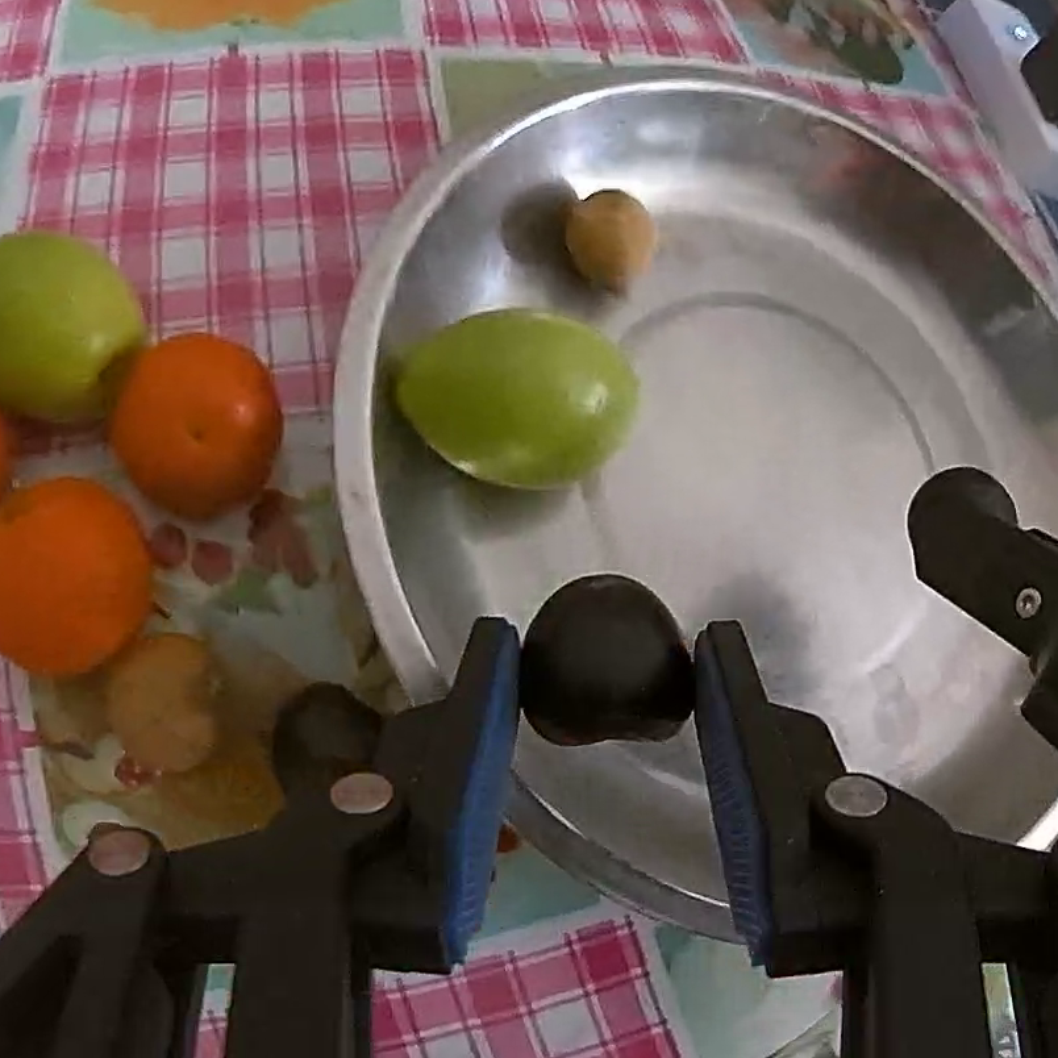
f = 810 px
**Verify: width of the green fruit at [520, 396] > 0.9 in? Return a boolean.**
true

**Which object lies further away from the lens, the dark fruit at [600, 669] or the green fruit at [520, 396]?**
green fruit

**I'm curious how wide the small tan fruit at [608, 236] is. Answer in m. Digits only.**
0.025

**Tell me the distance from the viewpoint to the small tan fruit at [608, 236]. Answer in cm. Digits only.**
20.7

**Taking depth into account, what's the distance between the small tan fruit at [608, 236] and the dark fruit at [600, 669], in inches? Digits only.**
4.9

